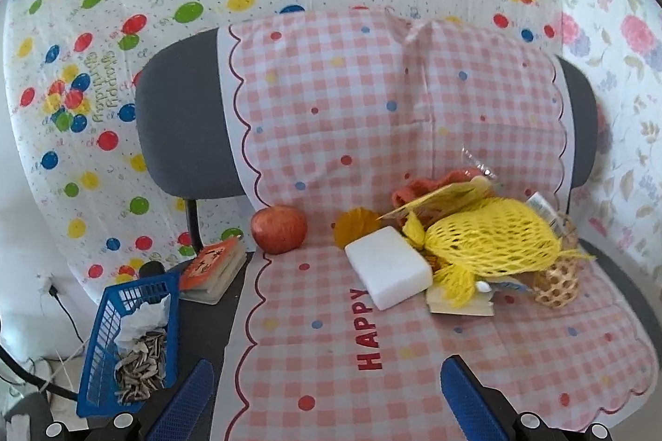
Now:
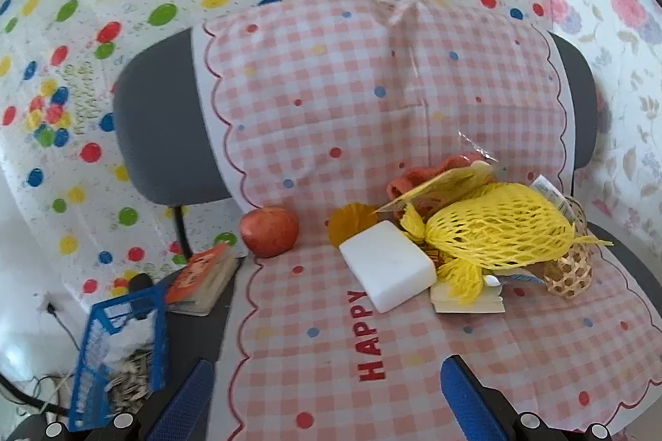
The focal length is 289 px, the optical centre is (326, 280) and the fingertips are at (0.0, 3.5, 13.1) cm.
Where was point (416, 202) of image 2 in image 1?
[418, 211]
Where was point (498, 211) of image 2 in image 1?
[492, 224]
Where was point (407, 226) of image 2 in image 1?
[408, 232]
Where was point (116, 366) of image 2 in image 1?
[127, 346]
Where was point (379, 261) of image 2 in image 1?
[380, 263]
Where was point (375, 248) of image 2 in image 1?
[377, 251]
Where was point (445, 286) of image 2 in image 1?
[440, 290]
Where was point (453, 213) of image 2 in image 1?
[451, 223]
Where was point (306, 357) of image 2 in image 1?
[309, 346]
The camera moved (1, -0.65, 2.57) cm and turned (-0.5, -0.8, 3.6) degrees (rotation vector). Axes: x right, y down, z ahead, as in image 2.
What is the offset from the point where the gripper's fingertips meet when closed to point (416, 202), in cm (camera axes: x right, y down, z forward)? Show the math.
In image 1: (418, 211)
Lens distortion: small
Corrected for the turn = (418, 211) rotated by (0.5, 0.8, -3.6) degrees = (418, 202)
Parallax in x = 418 - 416 = 2 px, too small to triangulate
Depth by eye ≈ 31.1 cm
Right of the camera ≈ 10.3 cm
Down from the camera ≈ -8.9 cm
From the fingertips = (right, down, depth) - fingertips = (10.3, -8.9, 31.1) - (0.0, 3.5, 13.1) = (10.3, -12.4, 18.0) cm
Between the fingers? no
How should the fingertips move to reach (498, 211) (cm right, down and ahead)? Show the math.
In image 1: (492, 224)
Lens distortion: too large to triangulate
Depth by eye ≈ 23.9 cm
Right of the camera ≈ 16.7 cm
Down from the camera ≈ -6.6 cm
From the fingertips = (right, down, depth) - fingertips = (16.7, -6.6, 23.9) - (0.0, 3.5, 13.1) = (16.7, -10.1, 10.8) cm
Between the fingers? no
